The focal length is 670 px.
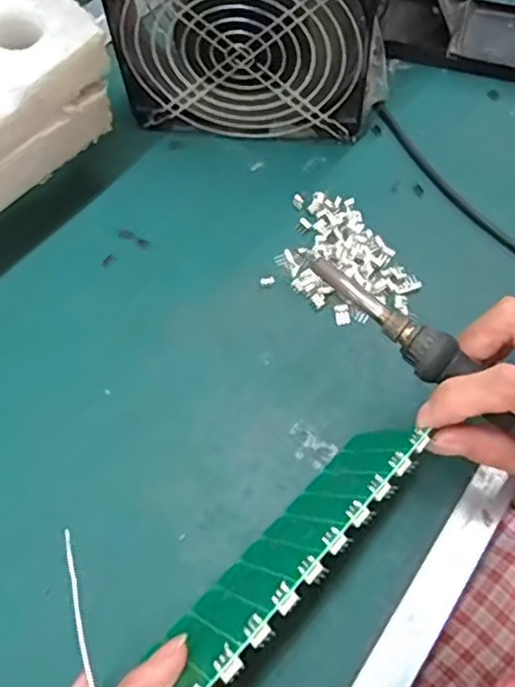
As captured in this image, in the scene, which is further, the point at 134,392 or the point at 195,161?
the point at 195,161

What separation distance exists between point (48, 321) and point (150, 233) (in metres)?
0.076

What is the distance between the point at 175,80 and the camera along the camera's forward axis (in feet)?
1.289

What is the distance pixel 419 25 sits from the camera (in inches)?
18.43

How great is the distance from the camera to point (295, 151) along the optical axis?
0.429m

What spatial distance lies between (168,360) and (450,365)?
156 millimetres

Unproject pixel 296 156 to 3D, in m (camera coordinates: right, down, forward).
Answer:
(0.026, -0.123, 0.427)

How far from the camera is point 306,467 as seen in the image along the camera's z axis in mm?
346

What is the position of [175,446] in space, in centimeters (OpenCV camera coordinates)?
(-4.1, 5.0, 36.0)

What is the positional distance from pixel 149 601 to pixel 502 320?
0.199 metres

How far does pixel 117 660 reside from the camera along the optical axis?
1.018 feet

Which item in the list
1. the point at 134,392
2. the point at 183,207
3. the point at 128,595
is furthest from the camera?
the point at 183,207

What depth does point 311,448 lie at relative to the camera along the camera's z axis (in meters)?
0.351

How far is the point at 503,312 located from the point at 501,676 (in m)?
0.267

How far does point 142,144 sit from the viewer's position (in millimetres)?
434

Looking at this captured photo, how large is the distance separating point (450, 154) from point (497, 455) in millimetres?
209

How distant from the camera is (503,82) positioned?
444 millimetres

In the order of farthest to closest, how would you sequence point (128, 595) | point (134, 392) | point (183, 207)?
point (183, 207), point (134, 392), point (128, 595)

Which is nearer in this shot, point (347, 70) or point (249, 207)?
point (347, 70)

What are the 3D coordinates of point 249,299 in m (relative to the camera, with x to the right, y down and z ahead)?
(-0.004, -0.027, 0.388)

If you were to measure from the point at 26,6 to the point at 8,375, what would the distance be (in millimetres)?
193

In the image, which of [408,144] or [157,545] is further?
[408,144]

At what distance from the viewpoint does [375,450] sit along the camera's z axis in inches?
12.35
